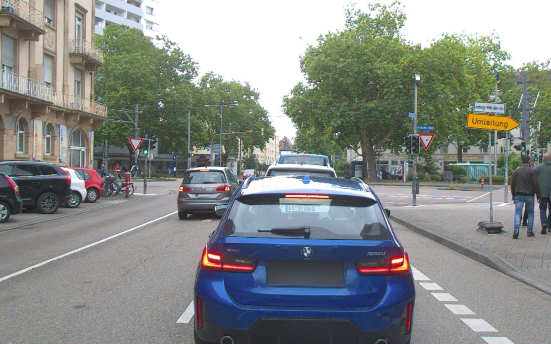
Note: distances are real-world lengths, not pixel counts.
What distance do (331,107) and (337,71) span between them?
391cm

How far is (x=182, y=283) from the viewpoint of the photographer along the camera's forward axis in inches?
324

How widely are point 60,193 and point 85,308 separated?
15278mm

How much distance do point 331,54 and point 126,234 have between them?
59.0m

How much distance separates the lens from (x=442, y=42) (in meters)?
72.5

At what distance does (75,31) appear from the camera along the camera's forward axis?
4068 cm

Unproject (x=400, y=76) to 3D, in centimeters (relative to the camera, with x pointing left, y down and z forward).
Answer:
(-1382, -1003, 6623)

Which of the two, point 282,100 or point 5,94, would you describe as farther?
point 282,100

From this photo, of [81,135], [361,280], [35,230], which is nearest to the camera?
[361,280]

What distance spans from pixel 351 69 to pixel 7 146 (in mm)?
44179

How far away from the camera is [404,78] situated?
66.9 m

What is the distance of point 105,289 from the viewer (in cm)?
791

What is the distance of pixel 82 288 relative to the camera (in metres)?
8.05

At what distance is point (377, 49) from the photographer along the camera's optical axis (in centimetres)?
7062

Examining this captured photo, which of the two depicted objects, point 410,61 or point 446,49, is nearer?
point 410,61

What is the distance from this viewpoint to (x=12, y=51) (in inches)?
1266

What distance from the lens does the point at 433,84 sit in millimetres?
67107

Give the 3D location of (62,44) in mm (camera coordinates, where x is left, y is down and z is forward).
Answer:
(13127, -7510, 38437)

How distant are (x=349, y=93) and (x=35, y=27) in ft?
169

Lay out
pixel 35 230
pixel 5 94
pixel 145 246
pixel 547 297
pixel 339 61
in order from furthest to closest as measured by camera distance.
pixel 339 61
pixel 5 94
pixel 35 230
pixel 145 246
pixel 547 297

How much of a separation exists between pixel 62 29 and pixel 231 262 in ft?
123

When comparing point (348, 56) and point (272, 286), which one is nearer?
point (272, 286)

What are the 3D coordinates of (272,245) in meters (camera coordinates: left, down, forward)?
(0.02, 0.50, 4.31)
